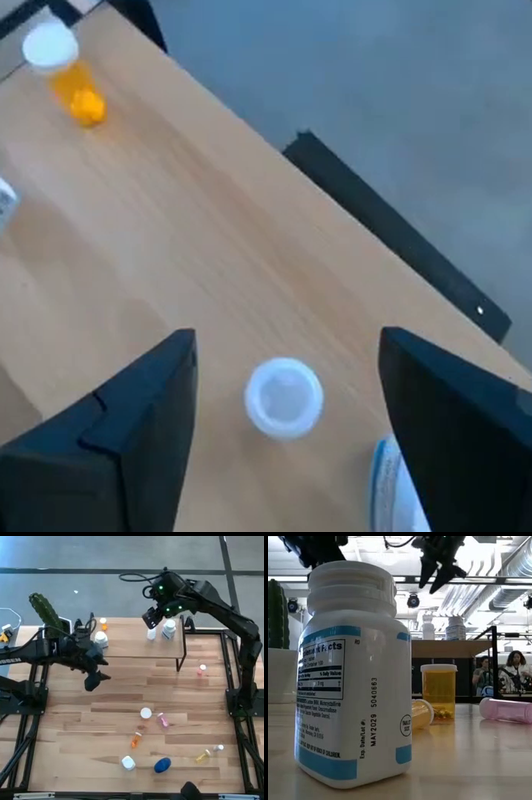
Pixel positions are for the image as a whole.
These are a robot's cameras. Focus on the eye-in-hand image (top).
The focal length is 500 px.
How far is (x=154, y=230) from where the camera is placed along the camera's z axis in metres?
0.274

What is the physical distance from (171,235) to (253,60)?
133.3 centimetres

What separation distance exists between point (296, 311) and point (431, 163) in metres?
1.233

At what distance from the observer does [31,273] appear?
0.884ft

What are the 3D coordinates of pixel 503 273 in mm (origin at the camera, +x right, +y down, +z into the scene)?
(611, 20, 1293)

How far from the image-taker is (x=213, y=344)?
0.258 metres

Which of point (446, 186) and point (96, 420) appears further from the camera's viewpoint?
point (446, 186)

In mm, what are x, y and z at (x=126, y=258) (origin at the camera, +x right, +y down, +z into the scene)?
(-77, -4, 270)

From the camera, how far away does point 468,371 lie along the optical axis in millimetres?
83

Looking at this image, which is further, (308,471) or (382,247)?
(382,247)

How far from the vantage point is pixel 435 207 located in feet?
4.395

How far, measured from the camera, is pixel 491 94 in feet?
4.682

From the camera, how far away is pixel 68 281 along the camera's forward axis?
267 mm

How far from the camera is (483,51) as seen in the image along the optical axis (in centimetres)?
146.5

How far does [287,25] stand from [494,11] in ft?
2.047

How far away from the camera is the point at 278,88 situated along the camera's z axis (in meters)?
1.441

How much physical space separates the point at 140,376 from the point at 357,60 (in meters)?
1.542

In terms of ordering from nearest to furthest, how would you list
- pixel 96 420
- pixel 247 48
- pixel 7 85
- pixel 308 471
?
pixel 96 420 → pixel 308 471 → pixel 7 85 → pixel 247 48

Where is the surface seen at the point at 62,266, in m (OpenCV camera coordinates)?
(-0.113, 0.000, 0.270)

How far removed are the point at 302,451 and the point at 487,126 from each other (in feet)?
4.562

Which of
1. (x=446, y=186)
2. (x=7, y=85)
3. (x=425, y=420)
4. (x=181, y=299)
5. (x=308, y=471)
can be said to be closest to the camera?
(x=425, y=420)

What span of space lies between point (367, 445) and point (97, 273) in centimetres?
16.7
